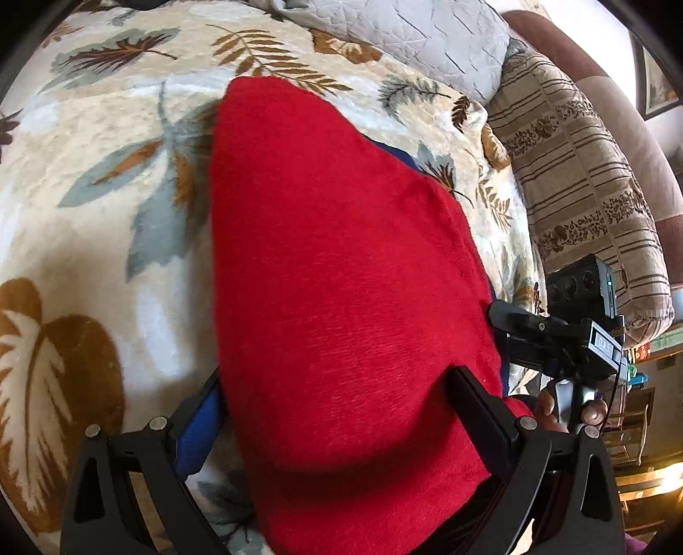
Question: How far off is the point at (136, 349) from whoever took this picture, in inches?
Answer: 3.5in

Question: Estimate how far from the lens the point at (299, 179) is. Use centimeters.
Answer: 9.4cm

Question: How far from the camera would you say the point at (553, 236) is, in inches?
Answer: 17.2in

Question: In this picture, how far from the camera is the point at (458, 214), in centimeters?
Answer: 17.4cm

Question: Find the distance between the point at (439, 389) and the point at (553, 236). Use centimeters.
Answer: 58.5cm

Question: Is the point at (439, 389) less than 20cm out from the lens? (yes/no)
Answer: yes

